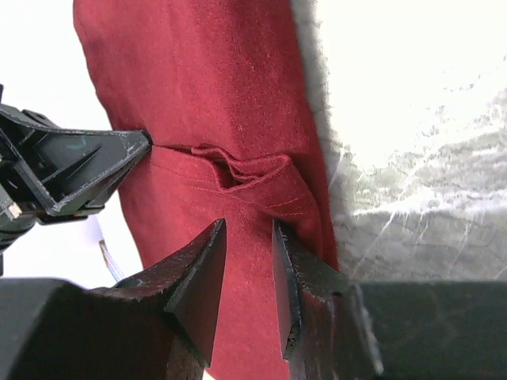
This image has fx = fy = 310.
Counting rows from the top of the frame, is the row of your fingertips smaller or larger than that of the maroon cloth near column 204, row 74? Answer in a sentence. The row number is larger for the fingertips.
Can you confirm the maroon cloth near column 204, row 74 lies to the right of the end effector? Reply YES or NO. NO
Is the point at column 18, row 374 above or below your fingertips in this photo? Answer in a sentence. The point at column 18, row 374 appears below the fingertips in the photo.
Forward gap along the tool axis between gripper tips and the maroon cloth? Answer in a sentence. Projected onto the approach axis, the distance from the fingertips to the maroon cloth comes to 5 centimeters.
